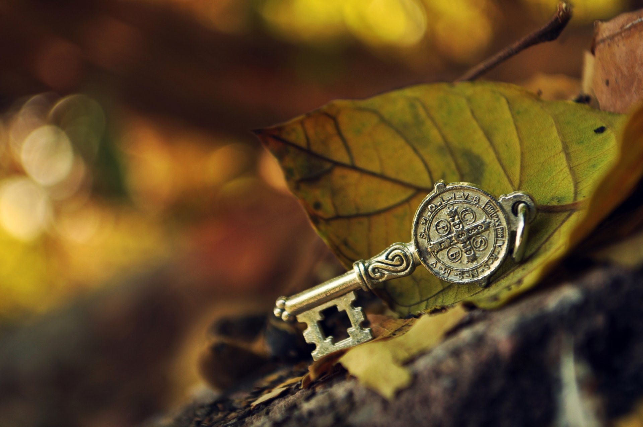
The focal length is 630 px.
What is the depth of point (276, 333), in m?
0.118
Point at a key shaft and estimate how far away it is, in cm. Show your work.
Position in the image: (352, 280)
Opposite edges: (274, 314), (416, 253)
Size in pixels = sqrt((416 - 274)^2 + (314 - 253)^2) = 155 px
Actual size ≈ 2.4 cm
Distance = focal length * actual size / size in pixels = 630 * 2.4 / 155 = 9.8 cm
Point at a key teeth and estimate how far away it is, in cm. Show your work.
Position in the image: (327, 341)
Opposite edges: (303, 336), (365, 317)
Size in pixels = sqrt((365 - 303)^2 + (336 - 317)^2) = 65 px
Actual size ≈ 1.0 cm
Distance = focal length * actual size / size in pixels = 630 * 1.0 / 65 = 9.7 cm
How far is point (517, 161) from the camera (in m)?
0.099
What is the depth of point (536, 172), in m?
0.097
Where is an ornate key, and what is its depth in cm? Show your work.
Position in the image: (436, 244)
Opposite edges: (284, 319), (531, 200)
Size in pixels = sqrt((531 - 284)^2 + (319 - 200)^2) = 274 px
Actual size ≈ 4.2 cm
Distance = focal length * actual size / size in pixels = 630 * 4.2 / 274 = 9.7 cm
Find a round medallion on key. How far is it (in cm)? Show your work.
Position in the image: (460, 234)
Opposite edges: (437, 184), (485, 284)
Size in pixels = sqrt((485 - 437)^2 + (284 - 184)^2) = 111 px
Actual size ≈ 1.7 cm
Distance = focal length * actual size / size in pixels = 630 * 1.7 / 111 = 9.6 cm
